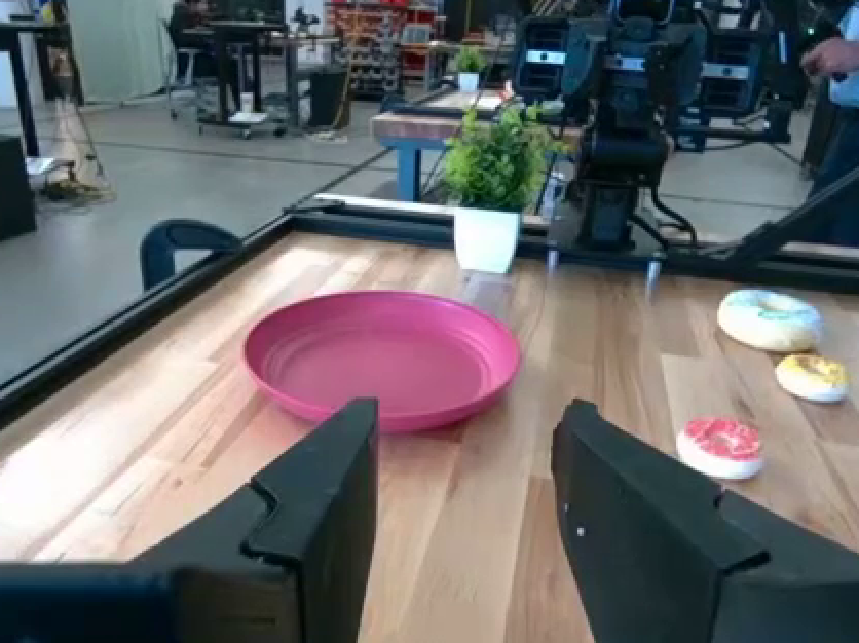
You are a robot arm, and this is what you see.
Is the gripper more to the left than the red plate seen at (405, 348) is?
No.

How far should the end effector advance along its axis to be level with the red plate seen at (405, 348)? Use millimetres. Roughly is fine. Don't use digits.
Three hundred ninety-three millimetres.

